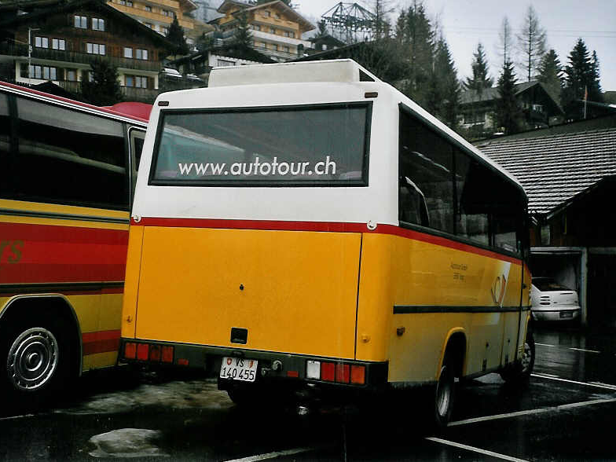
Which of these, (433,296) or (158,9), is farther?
(158,9)

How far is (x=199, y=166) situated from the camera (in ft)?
21.7

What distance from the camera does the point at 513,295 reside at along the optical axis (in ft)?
34.1

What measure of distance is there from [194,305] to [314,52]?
18643mm

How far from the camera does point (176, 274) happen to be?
6.47 meters

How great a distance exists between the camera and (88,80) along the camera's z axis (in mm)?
18759

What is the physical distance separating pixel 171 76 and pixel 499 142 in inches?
697

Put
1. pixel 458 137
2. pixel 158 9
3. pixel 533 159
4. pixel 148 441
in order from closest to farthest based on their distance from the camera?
pixel 148 441 < pixel 458 137 < pixel 158 9 < pixel 533 159

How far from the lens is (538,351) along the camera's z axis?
16724 mm

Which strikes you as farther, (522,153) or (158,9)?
(522,153)

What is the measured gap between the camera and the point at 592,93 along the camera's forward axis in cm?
3006

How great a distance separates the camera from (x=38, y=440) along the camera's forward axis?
19.9 ft

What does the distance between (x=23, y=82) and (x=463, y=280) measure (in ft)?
20.8

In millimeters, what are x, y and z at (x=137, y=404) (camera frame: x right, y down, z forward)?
(-1859, 1893, 7761)

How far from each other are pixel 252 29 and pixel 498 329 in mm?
19479

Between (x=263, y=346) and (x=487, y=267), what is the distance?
3.82 metres

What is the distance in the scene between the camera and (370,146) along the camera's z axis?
605 cm

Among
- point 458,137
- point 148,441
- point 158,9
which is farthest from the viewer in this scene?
point 158,9

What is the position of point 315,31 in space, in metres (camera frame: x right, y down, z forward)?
(0.21, -5.65, 20.19)

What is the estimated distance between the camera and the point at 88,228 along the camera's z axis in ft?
25.2

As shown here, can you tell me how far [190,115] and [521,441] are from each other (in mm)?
4579

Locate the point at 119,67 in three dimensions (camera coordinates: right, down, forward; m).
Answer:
(-5.59, -4.85, 21.01)

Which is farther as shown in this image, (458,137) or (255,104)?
(458,137)
